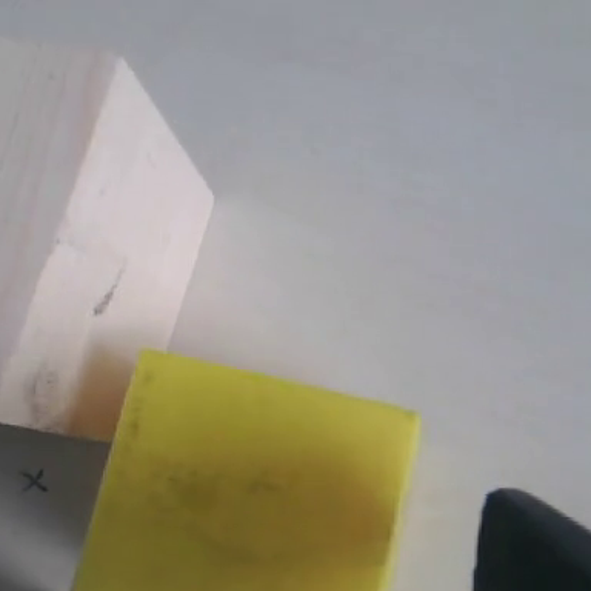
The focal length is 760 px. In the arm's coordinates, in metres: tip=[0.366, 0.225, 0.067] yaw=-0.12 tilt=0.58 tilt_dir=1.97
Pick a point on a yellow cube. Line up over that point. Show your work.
Yellow cube: at (236, 565)
Where the gripper would land: (249, 534)
Error right in the picture ≈ -0.002 m
Error up in the picture ≈ -0.006 m
Picture right, in the arm's axes = (cos(yaw), sin(yaw)) = (cos(-0.12), sin(-0.12)) = (0.993, -0.120)
Picture up, in the arm's axes = (-sin(yaw), cos(yaw)) = (0.120, 0.993)
Move = error right × picture right + error up × picture up = -0.002 × (0.993, -0.120) + (-0.006) × (0.120, 0.993) = (-0.003, -0.006) m
Target = tip + move = (0.366, 0.225) + (-0.003, -0.006) = (0.363, 0.219) m
Distance to move = √((-0.003)² + (-0.006)²) = 0.007 m
Lined up to begin with (within 0.02 m)? 0.007 < 0.02, so yes
